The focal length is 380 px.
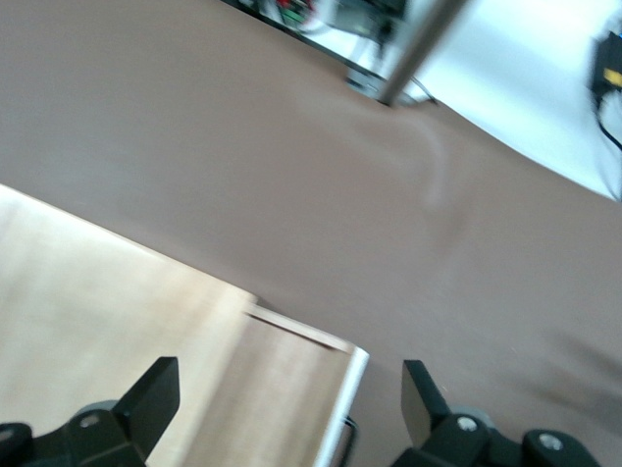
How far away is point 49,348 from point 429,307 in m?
0.49

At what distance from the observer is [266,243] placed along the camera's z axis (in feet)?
1.88

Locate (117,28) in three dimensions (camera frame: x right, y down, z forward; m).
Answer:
(-0.301, -0.318, 0.593)

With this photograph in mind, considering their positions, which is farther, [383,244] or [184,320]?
[383,244]

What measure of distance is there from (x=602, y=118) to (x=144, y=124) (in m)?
0.79

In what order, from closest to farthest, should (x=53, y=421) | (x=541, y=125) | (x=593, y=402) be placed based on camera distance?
(x=53, y=421)
(x=593, y=402)
(x=541, y=125)

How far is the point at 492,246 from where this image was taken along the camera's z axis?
2.040 ft

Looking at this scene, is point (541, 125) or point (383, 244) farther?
point (541, 125)

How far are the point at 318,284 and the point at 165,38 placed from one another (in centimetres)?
45.4

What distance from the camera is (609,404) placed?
604 millimetres

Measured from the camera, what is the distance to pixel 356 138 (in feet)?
2.03

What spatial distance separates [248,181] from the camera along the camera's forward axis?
0.58 meters

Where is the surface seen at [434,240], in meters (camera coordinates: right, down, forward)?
(0.198, 0.012, 0.609)

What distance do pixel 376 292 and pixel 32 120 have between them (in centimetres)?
56.7

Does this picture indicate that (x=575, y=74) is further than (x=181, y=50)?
Yes

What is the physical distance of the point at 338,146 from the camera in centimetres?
61.2

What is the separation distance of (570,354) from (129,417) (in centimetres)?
70.4

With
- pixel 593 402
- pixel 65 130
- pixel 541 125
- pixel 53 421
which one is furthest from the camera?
pixel 541 125

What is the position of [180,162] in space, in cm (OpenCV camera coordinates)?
(-19.6, -10.7, 57.3)

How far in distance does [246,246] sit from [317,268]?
0.363 feet

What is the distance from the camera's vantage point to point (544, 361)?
602 millimetres

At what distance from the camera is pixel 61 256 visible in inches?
13.06

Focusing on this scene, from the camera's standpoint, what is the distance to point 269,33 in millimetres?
627
